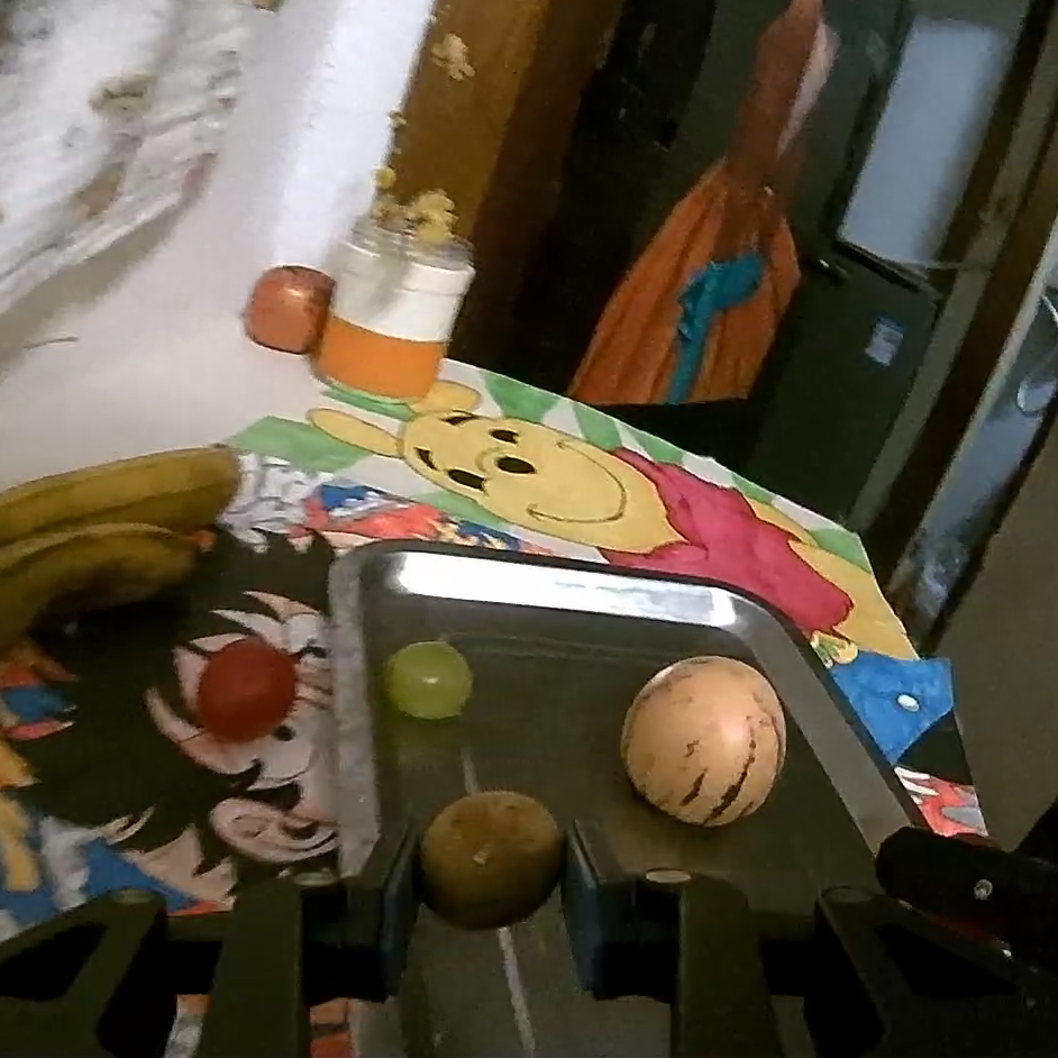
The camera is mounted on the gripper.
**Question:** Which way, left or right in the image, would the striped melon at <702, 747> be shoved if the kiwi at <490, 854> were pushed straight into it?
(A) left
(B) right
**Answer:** B

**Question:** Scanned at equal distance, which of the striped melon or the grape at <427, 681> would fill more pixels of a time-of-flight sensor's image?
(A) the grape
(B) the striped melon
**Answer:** B

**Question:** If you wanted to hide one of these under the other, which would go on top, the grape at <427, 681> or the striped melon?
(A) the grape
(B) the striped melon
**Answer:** B

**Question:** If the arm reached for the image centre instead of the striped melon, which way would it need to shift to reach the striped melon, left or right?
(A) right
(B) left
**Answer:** A

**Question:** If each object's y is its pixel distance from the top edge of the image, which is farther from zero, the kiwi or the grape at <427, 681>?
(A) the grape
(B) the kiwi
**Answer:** B

